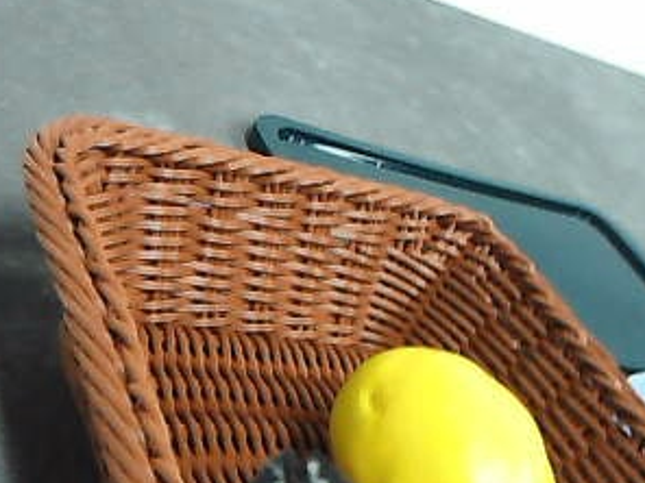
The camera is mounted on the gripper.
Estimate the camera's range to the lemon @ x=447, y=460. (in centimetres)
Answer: 25.1
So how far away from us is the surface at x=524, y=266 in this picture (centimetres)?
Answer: 36.9
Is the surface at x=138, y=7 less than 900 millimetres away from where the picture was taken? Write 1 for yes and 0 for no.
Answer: 1
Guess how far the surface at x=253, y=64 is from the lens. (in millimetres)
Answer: 582
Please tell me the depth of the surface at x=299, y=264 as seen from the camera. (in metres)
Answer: 0.349
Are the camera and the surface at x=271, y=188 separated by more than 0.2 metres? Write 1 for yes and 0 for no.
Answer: 1
